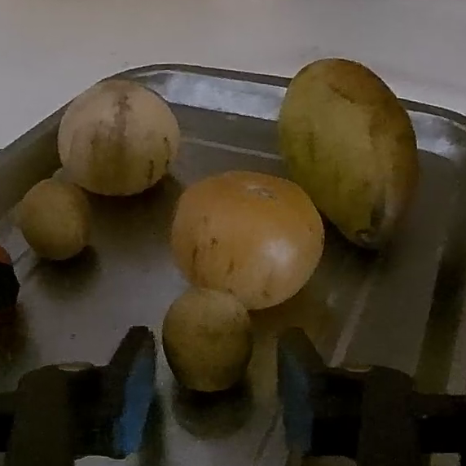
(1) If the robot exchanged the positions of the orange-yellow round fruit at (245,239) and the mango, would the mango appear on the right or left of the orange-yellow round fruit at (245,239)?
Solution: Left.
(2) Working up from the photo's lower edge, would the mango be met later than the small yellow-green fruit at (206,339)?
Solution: Yes.
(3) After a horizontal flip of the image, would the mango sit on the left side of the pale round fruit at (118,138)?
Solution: Yes.
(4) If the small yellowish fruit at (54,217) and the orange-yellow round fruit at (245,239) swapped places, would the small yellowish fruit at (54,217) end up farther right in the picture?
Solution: Yes.
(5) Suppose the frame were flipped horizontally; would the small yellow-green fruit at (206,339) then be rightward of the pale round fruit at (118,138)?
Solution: No.
